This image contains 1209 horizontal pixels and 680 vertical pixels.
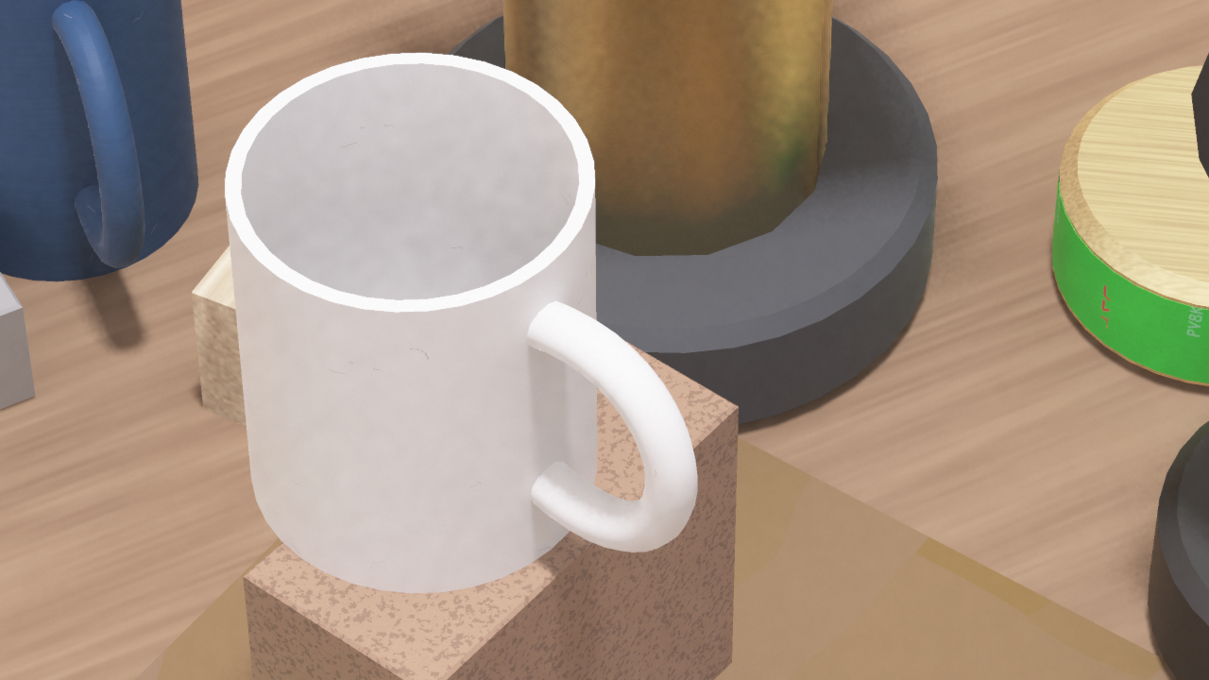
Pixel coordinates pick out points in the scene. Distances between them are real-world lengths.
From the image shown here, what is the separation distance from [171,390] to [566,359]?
0.267 metres

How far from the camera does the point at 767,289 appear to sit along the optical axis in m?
1.052

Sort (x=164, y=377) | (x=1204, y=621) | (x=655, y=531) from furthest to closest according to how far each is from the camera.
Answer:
(x=164, y=377), (x=1204, y=621), (x=655, y=531)

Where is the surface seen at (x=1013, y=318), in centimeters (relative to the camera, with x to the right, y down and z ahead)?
(10.0, -0.5, 109.4)

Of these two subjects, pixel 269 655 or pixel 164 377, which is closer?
pixel 269 655

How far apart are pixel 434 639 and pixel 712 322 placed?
0.195 metres

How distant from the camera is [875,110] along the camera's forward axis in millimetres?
1093

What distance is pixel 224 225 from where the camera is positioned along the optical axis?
111.8cm

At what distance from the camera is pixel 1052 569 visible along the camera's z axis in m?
1.038

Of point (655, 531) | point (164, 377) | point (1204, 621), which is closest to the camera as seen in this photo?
point (655, 531)

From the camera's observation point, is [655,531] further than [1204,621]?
No

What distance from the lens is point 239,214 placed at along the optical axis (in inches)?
32.97

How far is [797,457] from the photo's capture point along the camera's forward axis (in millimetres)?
1063

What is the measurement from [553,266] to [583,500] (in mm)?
55

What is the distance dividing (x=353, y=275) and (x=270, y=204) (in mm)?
39

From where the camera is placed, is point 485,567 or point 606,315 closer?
point 485,567

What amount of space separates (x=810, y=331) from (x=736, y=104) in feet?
0.196

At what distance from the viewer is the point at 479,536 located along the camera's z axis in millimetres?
869

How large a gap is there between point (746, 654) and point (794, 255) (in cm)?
10.1

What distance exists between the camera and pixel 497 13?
3.843ft

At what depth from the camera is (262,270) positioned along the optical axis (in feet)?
2.724

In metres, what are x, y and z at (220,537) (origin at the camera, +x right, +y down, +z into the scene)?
(-0.090, 0.046, 1.046)

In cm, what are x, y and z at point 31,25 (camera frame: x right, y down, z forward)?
(-13.4, -7.4, 104.2)
